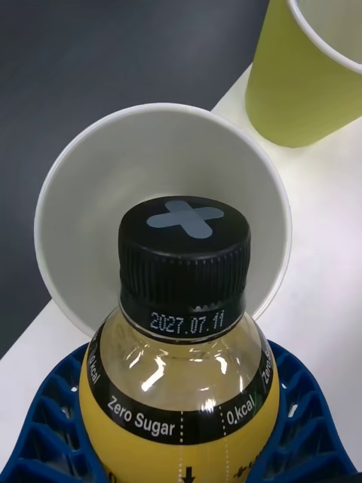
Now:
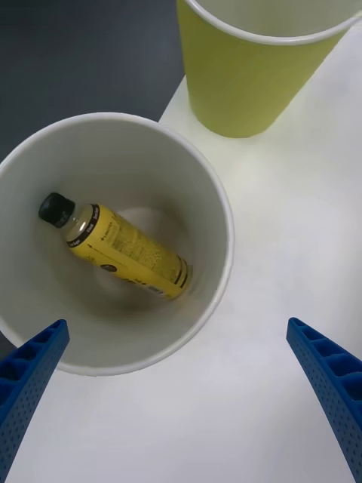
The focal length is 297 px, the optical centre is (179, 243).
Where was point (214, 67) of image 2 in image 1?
[290, 77]
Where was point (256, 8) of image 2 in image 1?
[334, 20]
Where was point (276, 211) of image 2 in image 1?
[302, 226]
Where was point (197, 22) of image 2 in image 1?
[293, 31]
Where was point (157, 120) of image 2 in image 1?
[206, 109]
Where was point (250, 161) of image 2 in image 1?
[289, 171]
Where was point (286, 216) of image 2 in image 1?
[310, 233]
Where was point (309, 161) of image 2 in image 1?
[344, 185]
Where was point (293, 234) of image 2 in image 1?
[313, 251]
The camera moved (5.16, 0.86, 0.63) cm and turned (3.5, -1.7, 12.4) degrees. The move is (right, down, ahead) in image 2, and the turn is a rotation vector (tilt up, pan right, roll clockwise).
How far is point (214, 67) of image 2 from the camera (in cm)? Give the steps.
Match in image 1: (290, 77)
Lens distortion: small
Corrected for the turn = (290, 77) rotated by (-3.5, 1.7, -12.4) degrees = (261, 78)
Disparity in x = 261 - 214 = 47 px
Pixels from centre = 261 - 179 = 82 px
Depth = (focal length * move right - pixels from centre * move ahead) / disparity = (297 * 5.16 - 82 * 0.63) / 47 = (1532.52 - 51.66) / 47 = 1480.86 / 47 = 31.5 cm
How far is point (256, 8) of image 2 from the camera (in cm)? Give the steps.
Match in image 1: (334, 20)
Lens distortion: small
Corrected for the turn = (334, 20) rotated by (-3.5, 1.7, -12.4) degrees = (290, 17)
Disparity in x = 290 - 256 = 34 px
Pixels from centre = 290 - 179 = 111 px
Depth = (focal length * move right - pixels from centre * move ahead) / disparity = (297 * 5.16 - 111 * 0.63) / 34 = (1532.52 - 69.93) / 34 = 1462.59 / 34 = 43.0 cm
